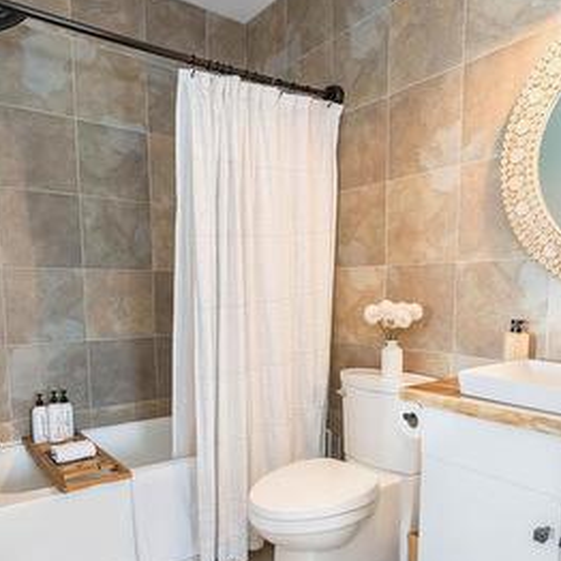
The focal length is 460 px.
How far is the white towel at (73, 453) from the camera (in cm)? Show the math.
Opposite edges: (50, 457), (95, 446)
Physical size: about 18.6 cm
Size in the image = sqrt((95 - 50)^2 + (457 - 446)^2) = 46 px
Depth = focal length * physical size / size in the image = 460 * 18.6 / 46 = 186.0 cm
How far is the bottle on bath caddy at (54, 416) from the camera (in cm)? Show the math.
Opposite edges: (53, 390), (55, 442)
Physical size: about 24.2 cm
Size in the image = sqrt((55 - 53)^2 + (442 - 390)^2) = 52 px
Depth = focal length * physical size / size in the image = 460 * 24.2 / 52 = 214.1 cm
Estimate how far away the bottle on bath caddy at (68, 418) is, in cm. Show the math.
Opposite edges: (65, 389), (70, 439)
Physical size: about 23.6 cm
Size in the image = sqrt((70 - 65)^2 + (439 - 389)^2) = 50 px
Depth = focal length * physical size / size in the image = 460 * 23.6 / 50 = 217.1 cm
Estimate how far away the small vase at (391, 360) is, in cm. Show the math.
Opposite edges: (392, 339), (392, 379)
Physical size: about 15.4 cm
Size in the image = 379 - 339 = 40 px
Depth = focal length * physical size / size in the image = 460 * 15.4 / 40 = 177.1 cm
